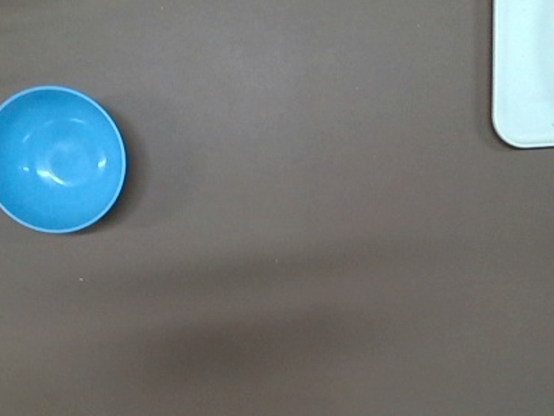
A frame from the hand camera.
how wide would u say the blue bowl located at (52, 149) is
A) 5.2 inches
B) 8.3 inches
A
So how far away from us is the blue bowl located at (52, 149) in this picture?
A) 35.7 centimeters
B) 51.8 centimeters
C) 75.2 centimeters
B
